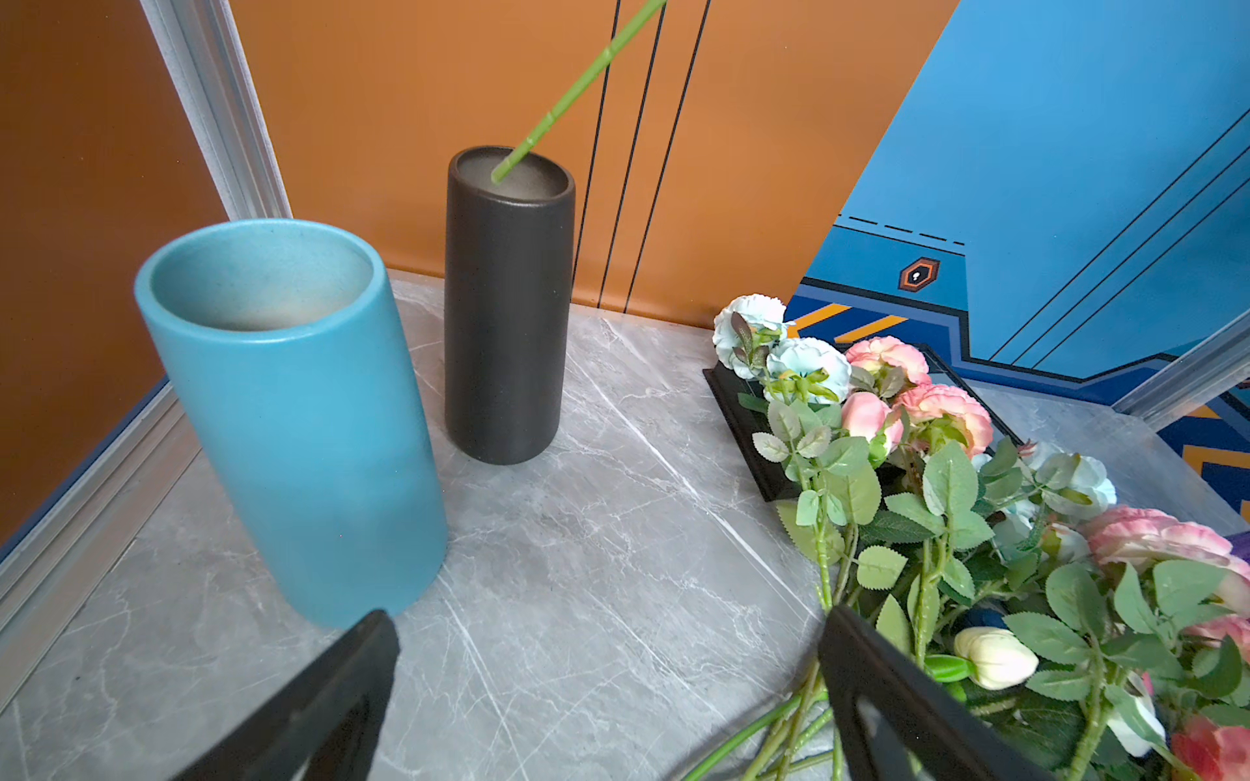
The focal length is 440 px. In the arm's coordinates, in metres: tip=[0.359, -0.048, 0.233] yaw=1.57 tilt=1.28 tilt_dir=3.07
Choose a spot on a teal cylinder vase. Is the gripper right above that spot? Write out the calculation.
Teal cylinder vase: at (267, 302)
Going straight down, the gripper lands at: (522, 772)
Error right in the image ≈ -0.138 m
Error up in the image ≈ 0.117 m
Image right, in the arm's axes = (cos(yaw), sin(yaw)) = (cos(1.57), sin(1.57)) = (0.001, 1.000)
Image up, in the arm's axes = (-sin(yaw), cos(yaw)) = (-1.000, 0.001)
Move = error right × image right + error up × image up = -0.138 × (0.001, 1.000) + 0.117 × (-1.000, 0.001) = (-0.117, -0.138) m
Goal = tip + move = (0.359, -0.048) + (-0.117, -0.138) = (0.242, -0.186) m
Length of the move = √((-0.117)² + (-0.138)²) = 0.181 m
Lined up (within 0.02 m)? 0.181 ≥ 0.02, so no
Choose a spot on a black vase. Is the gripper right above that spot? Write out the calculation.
Black vase: at (510, 220)
Going straight down, the gripper lands at: (522, 772)
Error right in the image ≈ -0.052 m
Error up in the image ≈ 0.189 m
Image right, in the arm's axes = (cos(yaw), sin(yaw)) = (cos(1.57), sin(1.57)) = (0.001, 1.000)
Image up, in the arm's axes = (-sin(yaw), cos(yaw)) = (-1.000, 0.001)
Move = error right × image right + error up × image up = -0.052 × (0.001, 1.000) + 0.189 × (-1.000, 0.001) = (-0.189, -0.052) m
Goal = tip + move = (0.359, -0.048) + (-0.189, -0.052) = (0.170, -0.100) m
Length of the move = √((-0.189)² + (-0.052)²) = 0.196 m
Lined up (within 0.02 m)? 0.196 ≥ 0.02, so no
